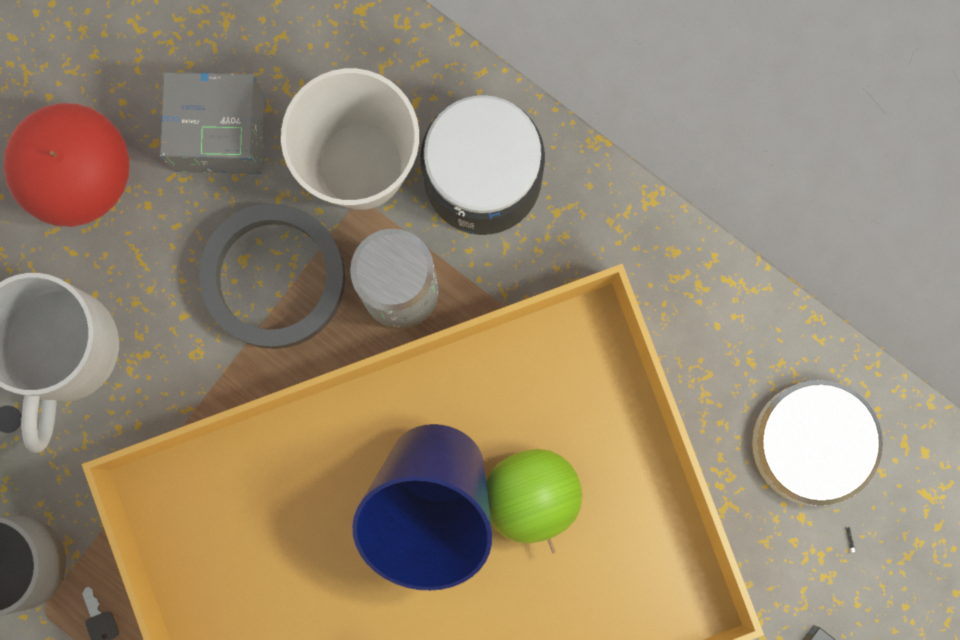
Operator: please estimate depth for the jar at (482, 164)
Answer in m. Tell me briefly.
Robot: I'd say 1.35 meters.
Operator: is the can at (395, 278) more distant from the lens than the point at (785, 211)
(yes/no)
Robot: No.
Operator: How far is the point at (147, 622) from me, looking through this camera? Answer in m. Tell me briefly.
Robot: Approximately 1.37 meters.
